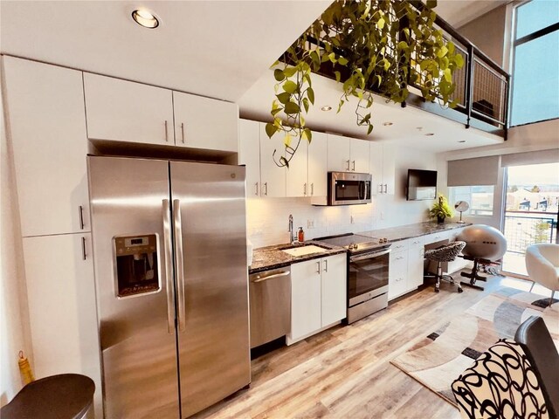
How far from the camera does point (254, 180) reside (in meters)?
2.35

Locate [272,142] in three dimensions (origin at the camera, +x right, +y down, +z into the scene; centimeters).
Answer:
(-7, -71, 242)

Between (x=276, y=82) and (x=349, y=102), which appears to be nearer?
(x=276, y=82)

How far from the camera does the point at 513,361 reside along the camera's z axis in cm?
85

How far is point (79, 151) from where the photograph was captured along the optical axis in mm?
1393

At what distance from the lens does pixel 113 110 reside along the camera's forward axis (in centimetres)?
145

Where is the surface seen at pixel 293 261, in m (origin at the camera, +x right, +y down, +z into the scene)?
(0.14, 0.53, 2.31)

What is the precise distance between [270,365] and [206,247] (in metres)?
1.43

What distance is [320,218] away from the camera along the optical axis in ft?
10.8

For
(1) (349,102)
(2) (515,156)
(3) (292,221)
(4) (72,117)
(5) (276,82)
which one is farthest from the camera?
(2) (515,156)

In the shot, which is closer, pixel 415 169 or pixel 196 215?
pixel 196 215

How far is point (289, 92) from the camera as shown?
135cm

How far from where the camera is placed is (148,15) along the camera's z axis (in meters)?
0.94

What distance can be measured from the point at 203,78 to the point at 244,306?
66.2 inches

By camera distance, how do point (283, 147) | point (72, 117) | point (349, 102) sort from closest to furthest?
point (72, 117)
point (349, 102)
point (283, 147)

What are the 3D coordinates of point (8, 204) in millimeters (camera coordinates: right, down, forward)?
(-1475, -26, 1239)

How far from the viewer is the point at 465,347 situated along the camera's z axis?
7.86 ft

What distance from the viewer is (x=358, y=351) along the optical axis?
7.73 feet

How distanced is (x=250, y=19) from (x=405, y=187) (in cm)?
428

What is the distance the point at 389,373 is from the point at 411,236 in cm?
198

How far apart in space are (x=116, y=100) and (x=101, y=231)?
84 centimetres

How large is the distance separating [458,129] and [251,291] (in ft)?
11.2
